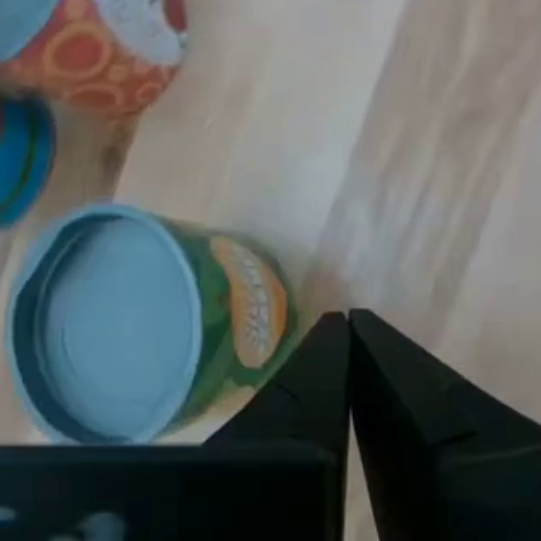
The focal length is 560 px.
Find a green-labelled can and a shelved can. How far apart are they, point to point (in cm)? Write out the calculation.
Green-labelled can: pixel (153, 324), depth: about 14.8 cm
Shelved can: pixel (57, 16), depth: about 16.5 cm
Offset in the image plane: about 9.5 cm
Depth offset = 16.5 - 14.8 = 1.7 cm
Distance = sqrt(offset in the image plane^2 + depth offset^2) = sqrt(9.5^2 + 1.7^2) = 9.7 cm
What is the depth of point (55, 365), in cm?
15.8
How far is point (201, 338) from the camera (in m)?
0.133
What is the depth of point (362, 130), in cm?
18.4
